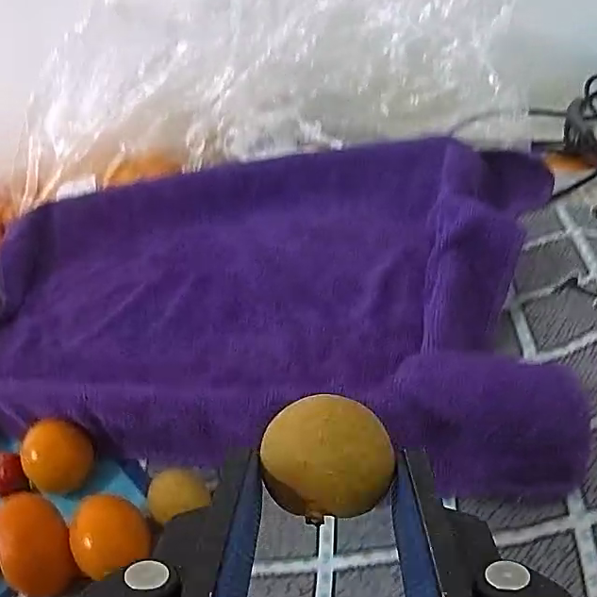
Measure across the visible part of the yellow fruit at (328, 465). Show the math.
True size ≈ 2.5 cm
Endpoints: (315, 396), (339, 517)
Size in pixels = sqrt((339 - 315)^2 + (517 - 396)^2) = 123 px
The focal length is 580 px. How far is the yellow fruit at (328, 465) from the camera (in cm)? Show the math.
Depth = focal length * true size / size in pixels = 580 * 2.5 / 123 = 11.8 cm
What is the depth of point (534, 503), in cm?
17.9
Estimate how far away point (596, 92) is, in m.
0.440
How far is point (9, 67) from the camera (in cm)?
48.2
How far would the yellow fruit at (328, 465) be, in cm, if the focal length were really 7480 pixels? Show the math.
Depth = focal length * true size / size in pixels = 7480 * 2.5 / 123 = 152.0 cm
